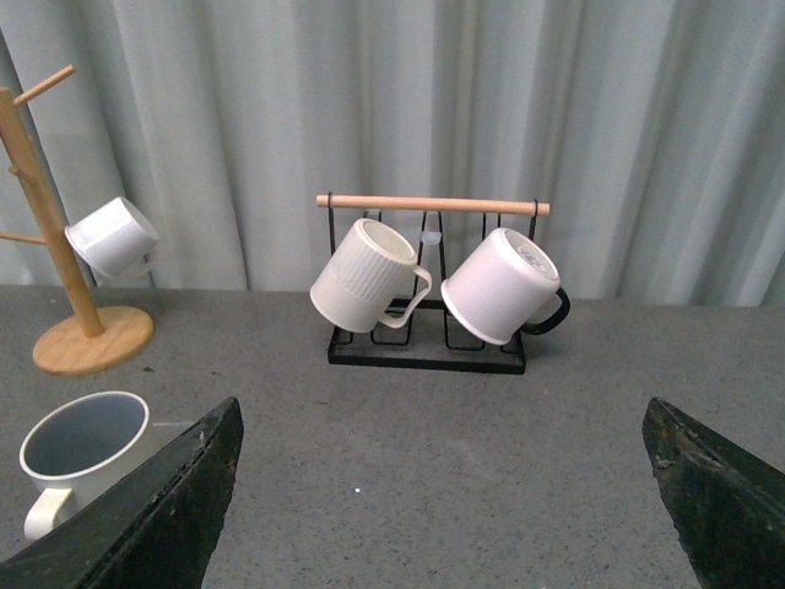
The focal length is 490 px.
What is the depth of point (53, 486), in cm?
31.4
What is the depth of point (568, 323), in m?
0.639
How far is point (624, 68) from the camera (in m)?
0.551
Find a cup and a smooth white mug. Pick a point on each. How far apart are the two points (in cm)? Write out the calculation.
Cup: pixel (372, 264), depth ≈ 47.5 cm
Smooth white mug: pixel (115, 238), depth ≈ 52.3 cm
Difference across the image ≈ 28.1 cm
Depth difference = 52.3 − 47.5 = 4.8 cm
Straight-line distance = √(difference across the image² + depth difference²) = √(28.1² + 4.8²) = 28.5 cm
